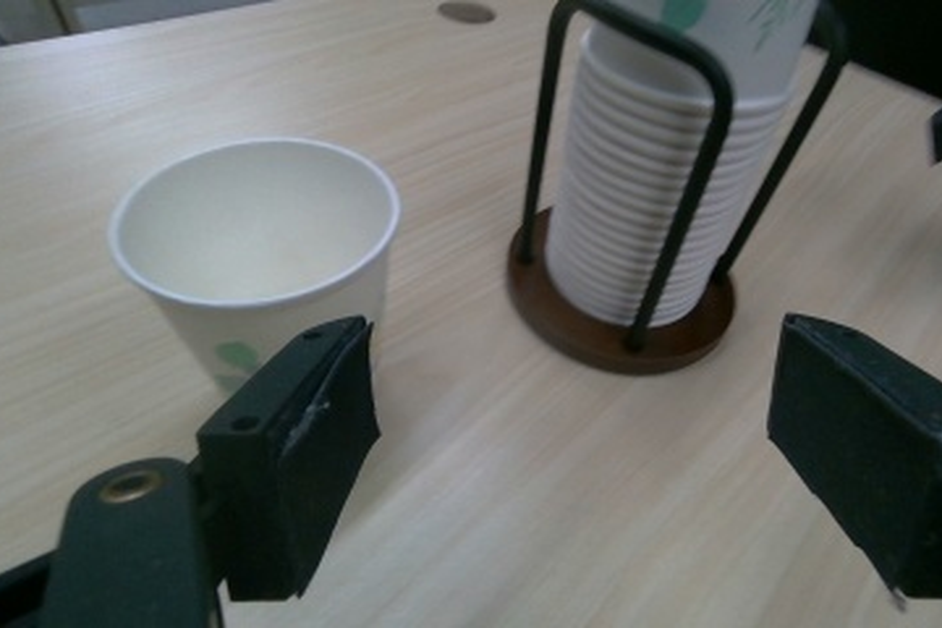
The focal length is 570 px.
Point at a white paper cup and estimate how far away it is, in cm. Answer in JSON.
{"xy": [255, 228], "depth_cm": 19.2}
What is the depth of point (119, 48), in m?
0.360
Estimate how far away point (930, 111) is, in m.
0.475
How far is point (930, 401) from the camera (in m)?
0.070
